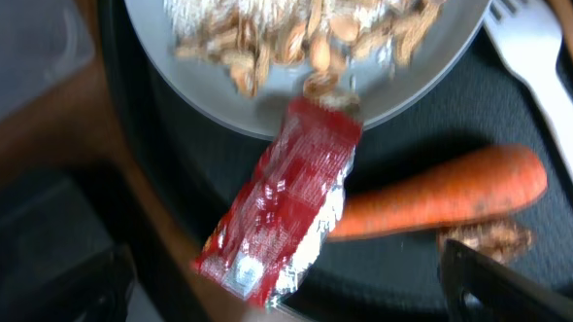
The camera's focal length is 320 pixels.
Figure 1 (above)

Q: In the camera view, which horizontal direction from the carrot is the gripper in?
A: left
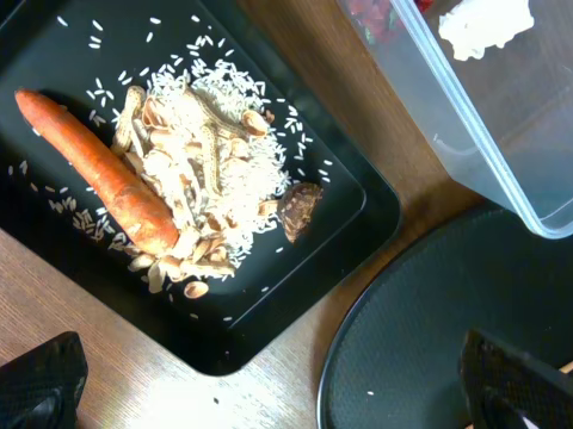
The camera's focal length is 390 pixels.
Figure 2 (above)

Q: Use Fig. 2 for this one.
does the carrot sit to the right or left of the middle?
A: left
